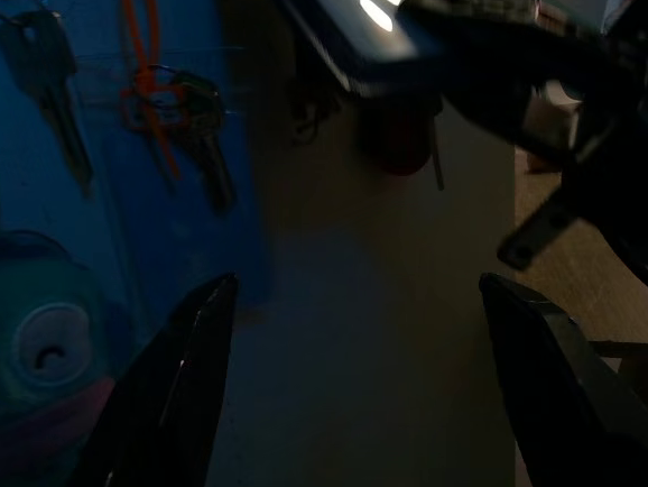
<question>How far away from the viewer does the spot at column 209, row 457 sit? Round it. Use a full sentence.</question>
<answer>In this image, the depth of the spot at column 209, row 457 is roughly 9 centimeters.</answer>
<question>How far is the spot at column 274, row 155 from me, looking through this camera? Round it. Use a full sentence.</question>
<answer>In this image, the depth of the spot at column 274, row 155 is roughly 22 centimeters.</answer>
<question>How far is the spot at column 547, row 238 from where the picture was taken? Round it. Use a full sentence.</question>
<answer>The photo places the spot at column 547, row 238 at a depth of 18 centimeters.</answer>
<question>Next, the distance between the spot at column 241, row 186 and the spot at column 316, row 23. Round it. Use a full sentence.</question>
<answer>The estimated distance from the spot at column 316, row 23 to the spot at column 241, row 186 is 9 centimeters.</answer>
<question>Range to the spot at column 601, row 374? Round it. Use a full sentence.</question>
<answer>The distance between the lens and the spot at column 601, row 374 is 7 centimeters.</answer>
